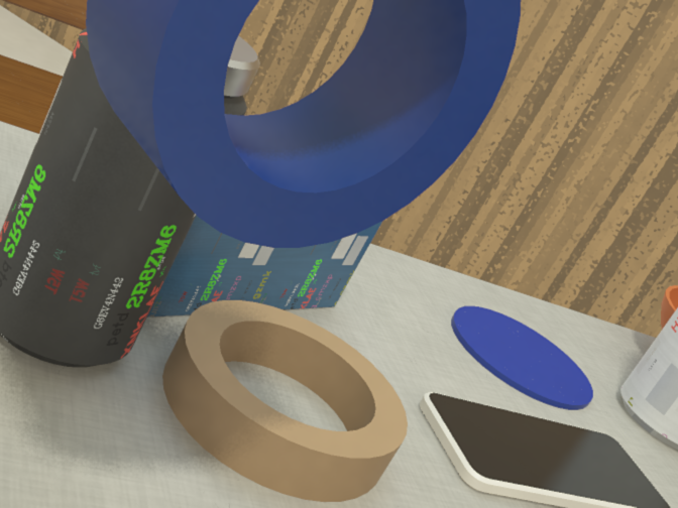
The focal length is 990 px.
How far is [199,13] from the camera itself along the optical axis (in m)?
0.23

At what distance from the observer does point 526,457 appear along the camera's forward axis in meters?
0.51

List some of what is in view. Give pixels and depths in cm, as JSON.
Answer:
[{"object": "phone", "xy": [537, 458], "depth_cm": 51.1}, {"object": "coaster", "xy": [522, 358], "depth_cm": 63.3}, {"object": "jar", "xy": [90, 227], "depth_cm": 36.7}]

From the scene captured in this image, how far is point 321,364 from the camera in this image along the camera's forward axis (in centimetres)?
47.3

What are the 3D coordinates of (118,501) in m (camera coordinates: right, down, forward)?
(-0.077, 0.087, 0.346)

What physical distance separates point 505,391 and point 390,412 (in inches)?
6.37

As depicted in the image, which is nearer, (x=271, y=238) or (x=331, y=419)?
(x=271, y=238)

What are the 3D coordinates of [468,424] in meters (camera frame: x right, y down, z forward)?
(0.066, 0.087, 0.507)

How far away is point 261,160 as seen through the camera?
0.956ft

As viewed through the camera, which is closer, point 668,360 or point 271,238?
point 271,238

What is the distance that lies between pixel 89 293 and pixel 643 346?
0.54 meters

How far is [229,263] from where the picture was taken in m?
0.48

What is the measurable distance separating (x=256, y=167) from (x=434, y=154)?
0.187 feet

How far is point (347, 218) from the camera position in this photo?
29.9 centimetres

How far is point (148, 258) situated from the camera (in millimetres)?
383

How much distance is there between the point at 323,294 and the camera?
557 mm

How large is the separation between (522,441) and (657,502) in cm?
8.4

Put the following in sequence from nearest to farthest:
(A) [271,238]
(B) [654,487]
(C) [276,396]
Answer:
(A) [271,238] → (C) [276,396] → (B) [654,487]
